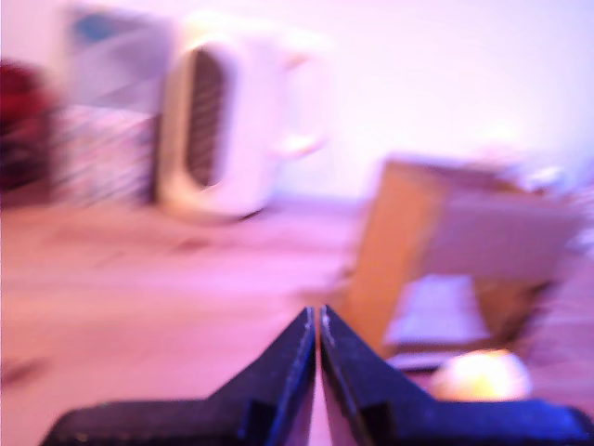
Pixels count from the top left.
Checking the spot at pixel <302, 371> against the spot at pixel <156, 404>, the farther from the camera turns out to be the spot at pixel <302, 371>.
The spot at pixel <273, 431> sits 6.4 centimeters from the camera.
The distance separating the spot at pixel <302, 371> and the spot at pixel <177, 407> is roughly 4.0 centimeters.
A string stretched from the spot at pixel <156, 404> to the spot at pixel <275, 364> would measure 3.8 centimeters.
